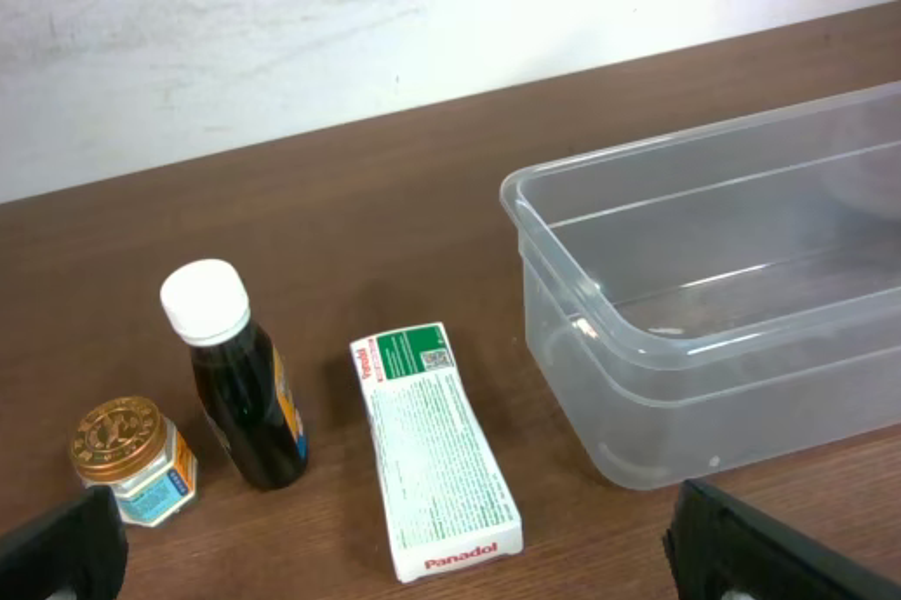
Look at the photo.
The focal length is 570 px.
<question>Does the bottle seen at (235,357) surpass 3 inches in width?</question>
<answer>No.</answer>
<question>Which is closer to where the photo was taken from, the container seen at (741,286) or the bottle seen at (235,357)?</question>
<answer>bottle</answer>
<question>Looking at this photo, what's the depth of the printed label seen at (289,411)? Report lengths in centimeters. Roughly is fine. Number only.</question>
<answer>26</answer>
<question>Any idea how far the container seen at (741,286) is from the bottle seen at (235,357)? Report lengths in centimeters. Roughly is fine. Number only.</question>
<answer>29</answer>
